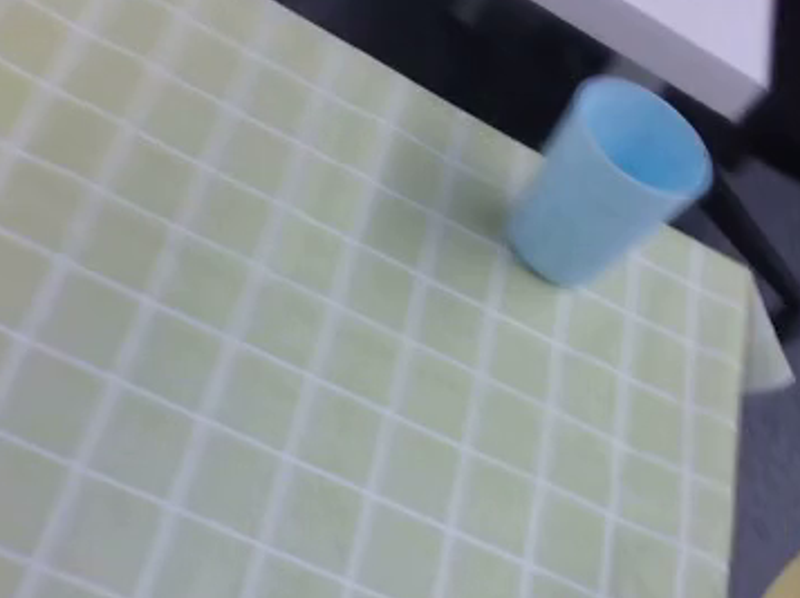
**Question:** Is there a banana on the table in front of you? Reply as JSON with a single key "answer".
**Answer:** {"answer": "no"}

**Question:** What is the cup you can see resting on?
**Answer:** The cup is resting on a checked cloth that covers the table.

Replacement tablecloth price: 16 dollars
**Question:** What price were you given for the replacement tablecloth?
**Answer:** The replacement tablecloth costs 16 dollars.

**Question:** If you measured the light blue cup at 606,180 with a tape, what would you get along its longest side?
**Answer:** The estimated length of the light blue cup at 606,180 is 11.6 centimeters.

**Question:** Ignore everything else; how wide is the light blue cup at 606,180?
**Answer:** The span of the light blue cup at 606,180 from edge to edge is 7.7 centimeters.

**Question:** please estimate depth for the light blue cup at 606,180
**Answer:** The estimated depth of the light blue cup at 606,180 from the camera is 71.7 centimeters.

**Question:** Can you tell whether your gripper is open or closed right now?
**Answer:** No, my gripper's fingers aren't visible in this view, so I can't tell whether it is open or closed.

